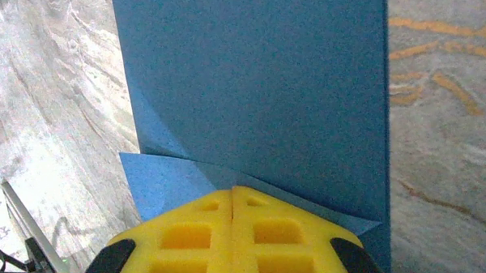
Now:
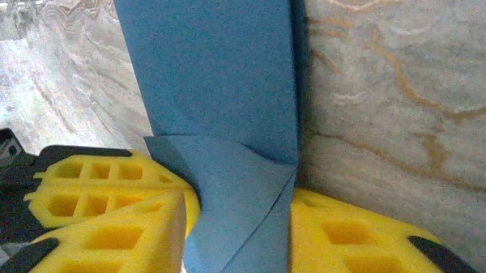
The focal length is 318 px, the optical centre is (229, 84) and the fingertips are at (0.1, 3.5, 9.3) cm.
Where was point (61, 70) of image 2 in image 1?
[40, 52]
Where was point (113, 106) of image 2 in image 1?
[101, 102]
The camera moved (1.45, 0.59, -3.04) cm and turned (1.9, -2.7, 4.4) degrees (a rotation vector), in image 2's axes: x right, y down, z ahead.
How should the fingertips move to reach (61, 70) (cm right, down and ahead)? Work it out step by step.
Match in image 1: (40, 52)
Lens distortion: small
Without the rotation = (40, 52) rotated by (-1.9, 2.7, -4.4) degrees = (59, 77)
Disparity in y = 77 - 70 = 7 px, too small to triangulate
Depth by eye: about 25.3 cm
Right of the camera = (x - centre x) * depth / focal length = (61 - 229) * 25.3 / 318 = -13.4 cm
Down from the camera = (y - centre y) * depth / focal length = (70 - 84) * 25.3 / 318 = -1.1 cm
Offset = (right, down, depth) - fingertips = (-13.4, -1.1, 25.3) - (0.1, 3.5, 9.3) = (-13.5, -4.6, 16.0) cm
Between the fingers? no
